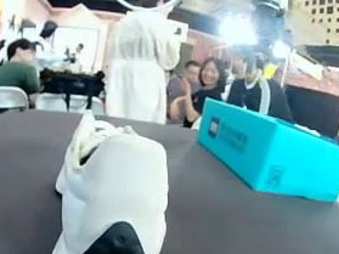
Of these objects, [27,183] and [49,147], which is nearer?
[27,183]

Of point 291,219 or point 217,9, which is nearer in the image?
point 291,219

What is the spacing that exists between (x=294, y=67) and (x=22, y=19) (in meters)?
6.013

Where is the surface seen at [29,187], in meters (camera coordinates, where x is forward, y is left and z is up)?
(0.297, 0.185, -0.074)

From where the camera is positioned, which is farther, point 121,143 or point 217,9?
point 217,9

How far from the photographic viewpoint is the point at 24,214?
0.235 m

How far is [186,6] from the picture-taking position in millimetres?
6102

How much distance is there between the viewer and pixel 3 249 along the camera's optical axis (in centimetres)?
17.2

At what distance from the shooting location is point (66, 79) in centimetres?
136.1

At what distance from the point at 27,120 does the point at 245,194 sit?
625mm

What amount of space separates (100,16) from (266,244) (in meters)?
6.360

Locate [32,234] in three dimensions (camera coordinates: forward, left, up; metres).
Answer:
(0.206, 0.133, -0.099)

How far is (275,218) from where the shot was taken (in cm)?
37.7

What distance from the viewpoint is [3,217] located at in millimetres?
219

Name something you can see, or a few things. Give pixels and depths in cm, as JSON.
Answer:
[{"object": "shoe", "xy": [108, 206], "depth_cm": 13.2}]

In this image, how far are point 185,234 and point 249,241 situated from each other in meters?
0.088

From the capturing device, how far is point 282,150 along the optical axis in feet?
1.557

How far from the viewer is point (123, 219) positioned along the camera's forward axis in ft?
0.433
